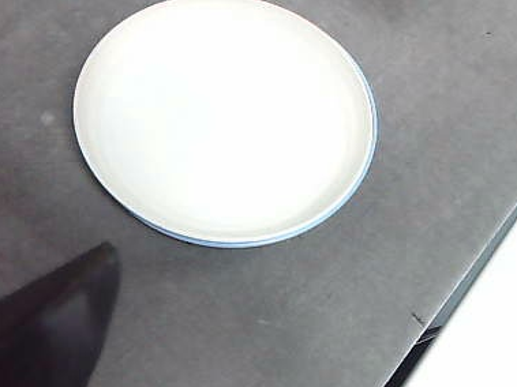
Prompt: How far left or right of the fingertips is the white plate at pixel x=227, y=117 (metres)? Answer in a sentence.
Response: The arm's lateral step to align the jaws with the white plate is 0.09 meters left.

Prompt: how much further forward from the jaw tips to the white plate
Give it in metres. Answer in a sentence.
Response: The along-axis distance from the fingertips to the white plate works out to 0.32 meters.

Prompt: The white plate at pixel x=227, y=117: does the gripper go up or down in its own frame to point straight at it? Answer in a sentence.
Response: In the gripper's frame, pointing straight at the white plate at pixel x=227, y=117 requires the gripper to move down.

